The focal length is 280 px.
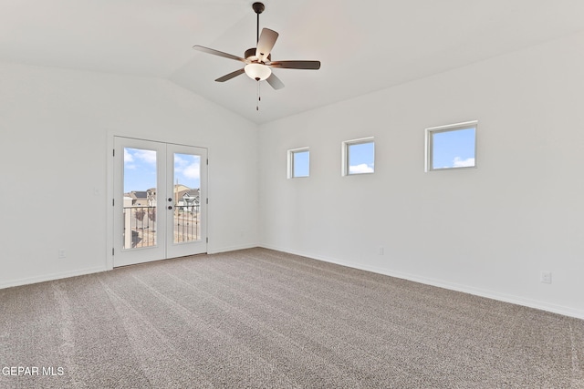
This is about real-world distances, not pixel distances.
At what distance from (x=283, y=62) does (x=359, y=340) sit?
2589 mm

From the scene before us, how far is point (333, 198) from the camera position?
5.01 m

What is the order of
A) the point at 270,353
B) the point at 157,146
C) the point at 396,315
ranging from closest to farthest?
the point at 270,353, the point at 396,315, the point at 157,146

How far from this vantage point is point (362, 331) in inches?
99.7

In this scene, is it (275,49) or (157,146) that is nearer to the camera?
(275,49)

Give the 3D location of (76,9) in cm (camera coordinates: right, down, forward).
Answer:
(-213, -182, 277)

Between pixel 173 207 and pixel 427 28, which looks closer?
pixel 427 28

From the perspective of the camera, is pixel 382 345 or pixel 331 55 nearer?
pixel 382 345

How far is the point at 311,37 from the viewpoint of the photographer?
338 cm

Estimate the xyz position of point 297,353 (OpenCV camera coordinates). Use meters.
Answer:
(0.04, 1.23, 2.17)

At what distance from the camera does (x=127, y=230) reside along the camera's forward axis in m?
4.74

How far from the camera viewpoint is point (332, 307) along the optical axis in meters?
3.06

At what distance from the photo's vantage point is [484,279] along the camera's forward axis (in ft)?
11.2

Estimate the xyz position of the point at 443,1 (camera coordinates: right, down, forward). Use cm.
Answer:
(142, -181, 264)

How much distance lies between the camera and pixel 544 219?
119 inches

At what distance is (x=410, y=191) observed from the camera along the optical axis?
4055mm

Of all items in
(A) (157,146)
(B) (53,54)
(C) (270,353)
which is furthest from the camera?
(A) (157,146)

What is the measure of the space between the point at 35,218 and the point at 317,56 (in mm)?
4441

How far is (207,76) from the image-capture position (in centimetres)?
470

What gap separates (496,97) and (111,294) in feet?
16.9

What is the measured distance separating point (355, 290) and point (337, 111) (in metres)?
3.00

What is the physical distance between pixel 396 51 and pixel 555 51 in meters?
1.58

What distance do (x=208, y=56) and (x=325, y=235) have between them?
347 cm
